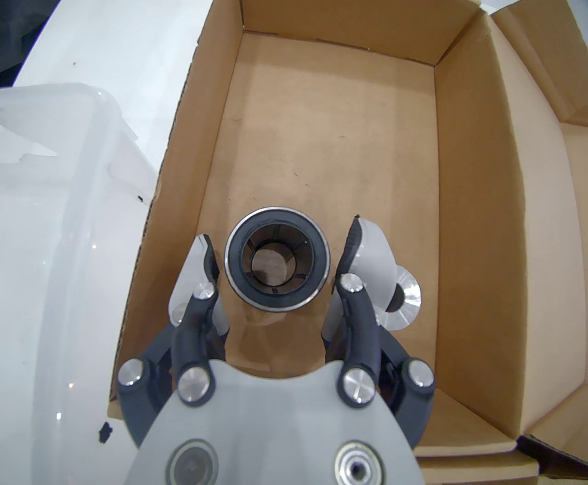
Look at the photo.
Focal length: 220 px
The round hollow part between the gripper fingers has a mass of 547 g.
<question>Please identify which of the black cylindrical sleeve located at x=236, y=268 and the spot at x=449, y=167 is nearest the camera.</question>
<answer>The black cylindrical sleeve located at x=236, y=268.</answer>
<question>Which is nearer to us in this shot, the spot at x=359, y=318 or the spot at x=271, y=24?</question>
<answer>The spot at x=359, y=318.</answer>
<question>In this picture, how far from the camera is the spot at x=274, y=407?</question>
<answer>Approximately 2.1 in.</answer>
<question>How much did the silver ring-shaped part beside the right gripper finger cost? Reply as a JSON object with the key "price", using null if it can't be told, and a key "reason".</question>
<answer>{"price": null, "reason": "The photo does not show what the part cost."}</answer>
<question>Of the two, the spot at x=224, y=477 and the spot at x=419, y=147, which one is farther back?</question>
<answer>The spot at x=419, y=147.</answer>
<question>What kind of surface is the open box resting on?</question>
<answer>The box is resting on a white surface.</answer>
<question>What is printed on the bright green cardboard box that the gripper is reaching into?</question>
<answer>The cardboard box isn't green; it is plain brown.</answer>
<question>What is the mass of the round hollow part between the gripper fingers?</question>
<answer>547 g</answer>
